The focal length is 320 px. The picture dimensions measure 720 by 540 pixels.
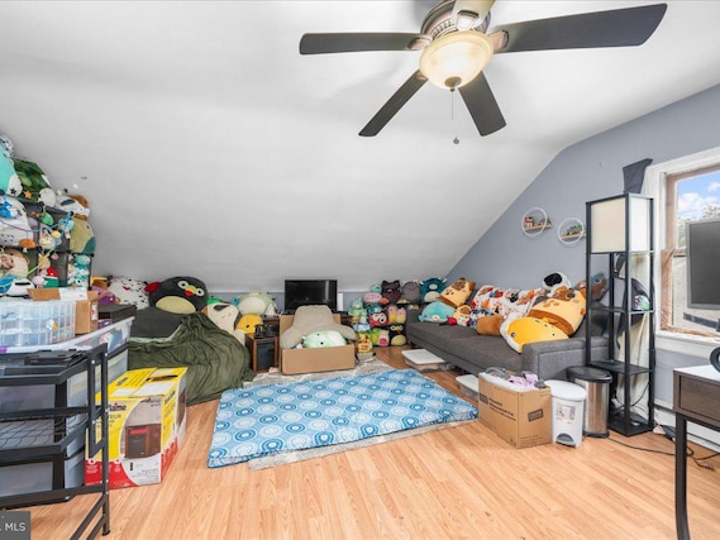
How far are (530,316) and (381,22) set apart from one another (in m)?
2.51

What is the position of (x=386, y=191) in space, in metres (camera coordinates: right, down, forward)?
(0.26, -0.81, 3.30)

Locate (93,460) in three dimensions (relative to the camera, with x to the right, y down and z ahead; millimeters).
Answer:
(-1339, 955, 1536)

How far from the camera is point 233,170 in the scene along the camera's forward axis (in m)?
2.74

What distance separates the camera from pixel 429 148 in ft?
9.40

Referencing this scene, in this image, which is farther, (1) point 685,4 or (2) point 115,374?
(2) point 115,374

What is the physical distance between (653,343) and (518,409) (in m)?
1.24

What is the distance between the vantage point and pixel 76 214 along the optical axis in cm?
261

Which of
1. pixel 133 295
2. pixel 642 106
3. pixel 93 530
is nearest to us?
pixel 93 530

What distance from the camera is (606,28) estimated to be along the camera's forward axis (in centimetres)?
118

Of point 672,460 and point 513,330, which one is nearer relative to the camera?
point 672,460

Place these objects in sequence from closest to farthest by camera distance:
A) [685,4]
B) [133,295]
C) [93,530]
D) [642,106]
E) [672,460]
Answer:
[93,530] < [685,4] < [672,460] < [642,106] < [133,295]

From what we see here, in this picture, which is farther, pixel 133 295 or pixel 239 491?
pixel 133 295

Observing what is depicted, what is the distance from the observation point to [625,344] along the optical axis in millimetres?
2288

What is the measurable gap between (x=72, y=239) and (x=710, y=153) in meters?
4.79

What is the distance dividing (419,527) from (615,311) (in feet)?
6.47

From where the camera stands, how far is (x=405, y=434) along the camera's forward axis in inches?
87.2

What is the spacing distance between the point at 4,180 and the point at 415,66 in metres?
2.58

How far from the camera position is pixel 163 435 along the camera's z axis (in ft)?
5.56

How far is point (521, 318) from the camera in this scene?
284 cm

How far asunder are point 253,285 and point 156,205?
5.40 ft

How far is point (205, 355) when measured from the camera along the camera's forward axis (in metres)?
2.95

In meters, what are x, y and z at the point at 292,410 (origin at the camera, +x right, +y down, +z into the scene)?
(-0.53, 1.10, 2.48)
